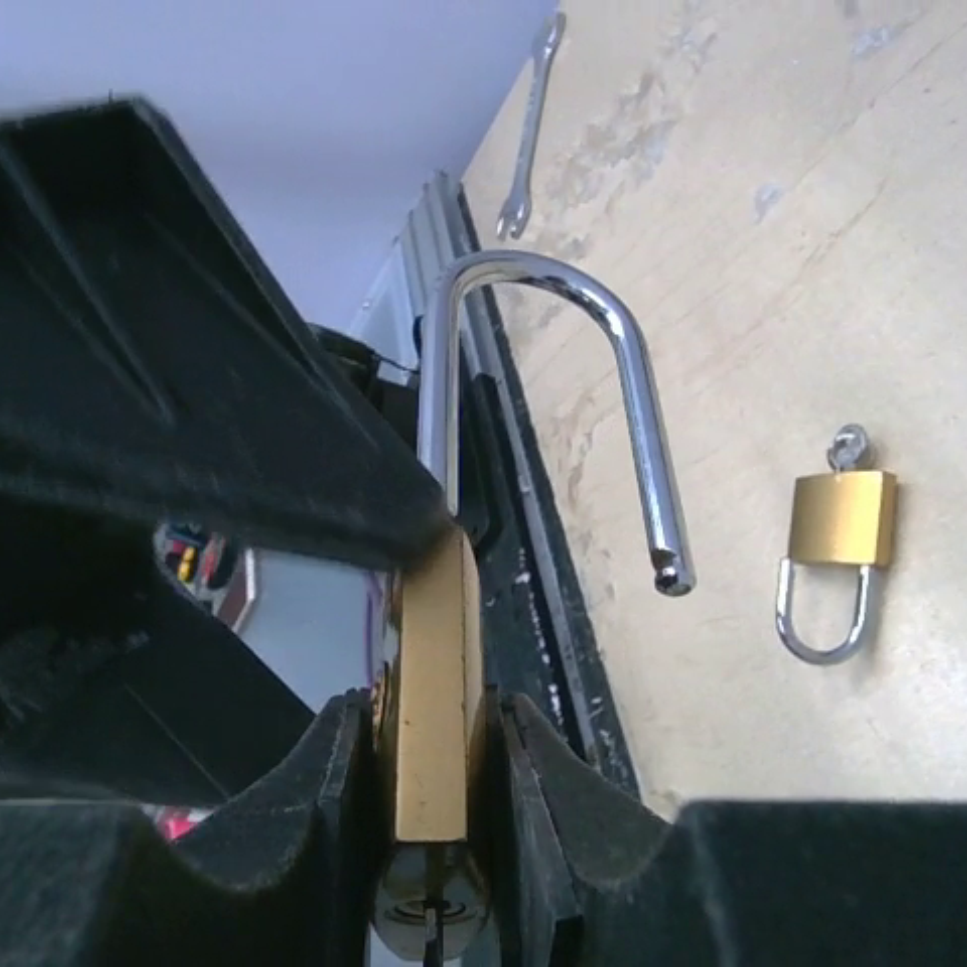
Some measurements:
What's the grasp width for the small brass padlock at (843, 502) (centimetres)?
Around 3.5 centimetres, I'd say.
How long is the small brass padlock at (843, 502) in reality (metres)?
My estimate is 0.082 metres.
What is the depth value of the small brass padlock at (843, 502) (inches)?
Roughly 11.6 inches.
